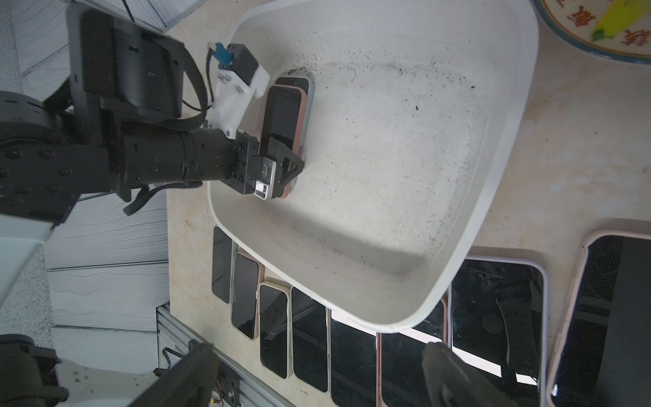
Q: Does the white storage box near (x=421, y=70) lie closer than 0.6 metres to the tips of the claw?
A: Yep.
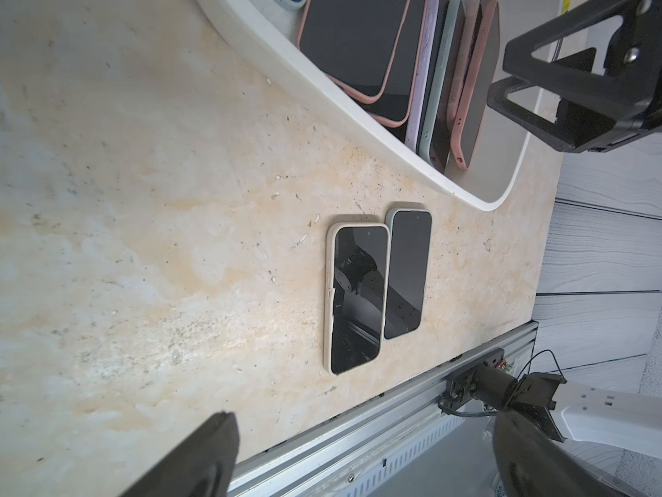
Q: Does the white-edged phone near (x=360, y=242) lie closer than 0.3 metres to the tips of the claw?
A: Yep.
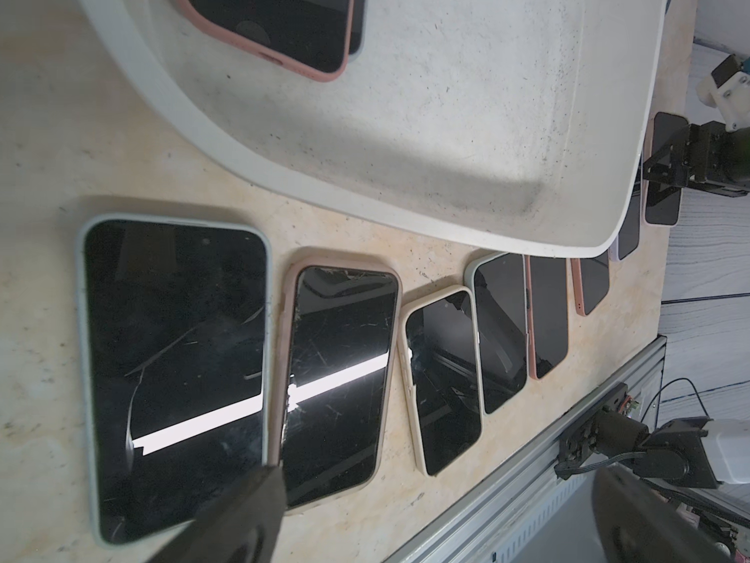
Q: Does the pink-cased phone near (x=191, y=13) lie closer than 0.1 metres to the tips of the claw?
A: Nope.
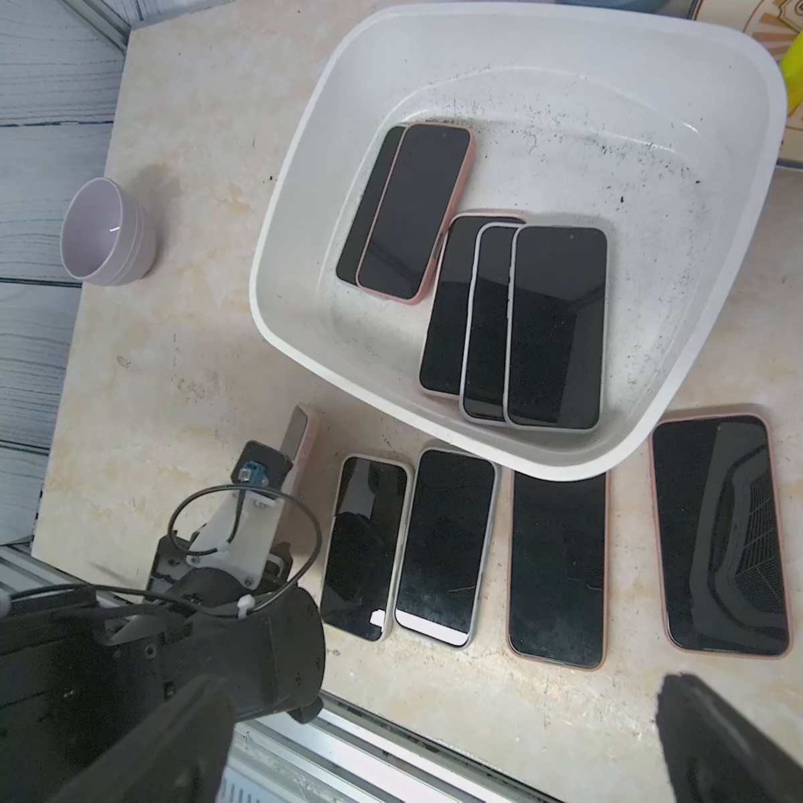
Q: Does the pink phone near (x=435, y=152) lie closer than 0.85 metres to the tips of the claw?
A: Yep.
